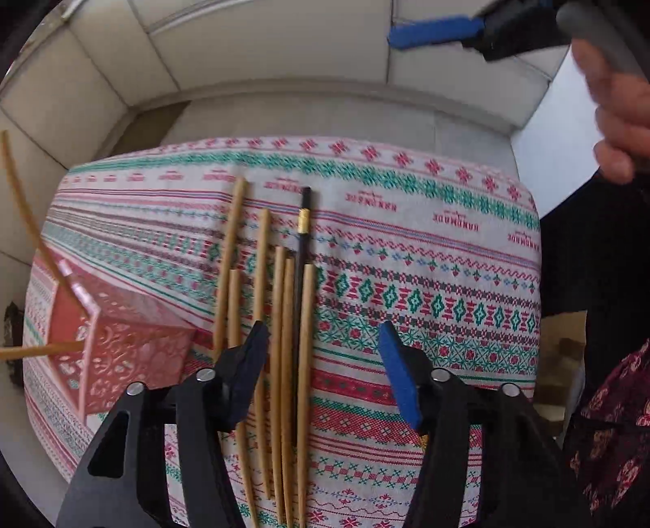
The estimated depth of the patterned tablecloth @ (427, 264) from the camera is 0.173 m.
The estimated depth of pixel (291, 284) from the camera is 0.180 m.
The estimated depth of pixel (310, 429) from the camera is 0.150 m.
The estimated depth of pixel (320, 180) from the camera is 0.205 m.
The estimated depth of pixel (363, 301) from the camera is 0.174 m.
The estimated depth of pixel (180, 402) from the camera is 0.062 m.
